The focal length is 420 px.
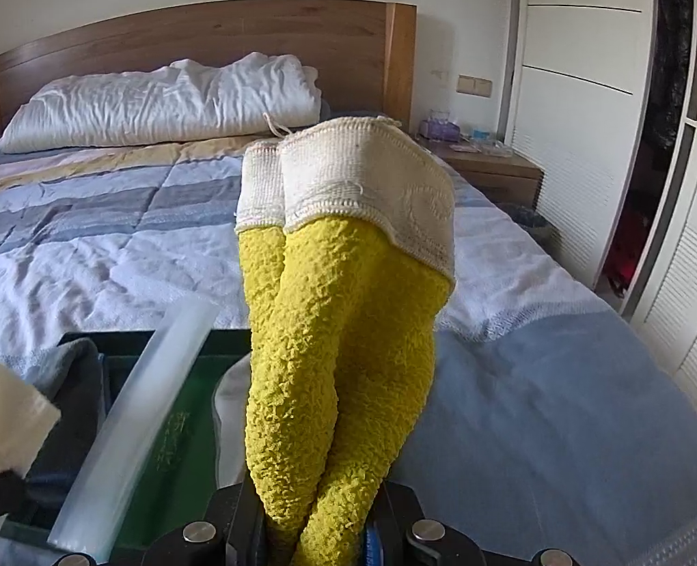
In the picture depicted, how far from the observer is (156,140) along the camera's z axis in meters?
1.117

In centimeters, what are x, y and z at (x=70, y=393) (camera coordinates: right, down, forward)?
(-21.8, 8.0, 27.3)

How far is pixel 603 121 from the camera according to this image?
119.0 centimetres

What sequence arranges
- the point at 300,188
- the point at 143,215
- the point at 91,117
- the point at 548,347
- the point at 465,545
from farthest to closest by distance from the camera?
the point at 91,117
the point at 143,215
the point at 548,347
the point at 300,188
the point at 465,545

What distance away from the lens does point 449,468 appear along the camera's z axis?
29.4 centimetres

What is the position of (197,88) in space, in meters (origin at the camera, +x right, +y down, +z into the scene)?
(-0.417, -0.581, 1.090)

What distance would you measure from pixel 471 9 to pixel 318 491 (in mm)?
1978

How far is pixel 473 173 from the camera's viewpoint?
1511 mm

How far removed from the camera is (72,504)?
201 millimetres

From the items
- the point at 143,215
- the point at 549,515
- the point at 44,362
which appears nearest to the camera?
the point at 549,515

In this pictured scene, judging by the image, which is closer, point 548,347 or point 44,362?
point 44,362

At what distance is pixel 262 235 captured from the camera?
10.0 centimetres

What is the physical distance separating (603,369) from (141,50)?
1.702m

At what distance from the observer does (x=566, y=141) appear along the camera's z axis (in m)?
1.400

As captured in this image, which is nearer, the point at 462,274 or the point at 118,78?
the point at 462,274

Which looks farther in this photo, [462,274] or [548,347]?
[462,274]

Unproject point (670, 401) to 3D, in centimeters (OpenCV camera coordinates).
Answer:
(35.9, 11.0, 35.4)

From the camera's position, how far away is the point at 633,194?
3.919 feet

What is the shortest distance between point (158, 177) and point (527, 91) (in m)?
1.503

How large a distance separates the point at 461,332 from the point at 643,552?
0.290 meters

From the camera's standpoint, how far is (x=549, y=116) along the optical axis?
4.838ft

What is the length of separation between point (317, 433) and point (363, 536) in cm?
2.5

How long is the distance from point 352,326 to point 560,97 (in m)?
1.704
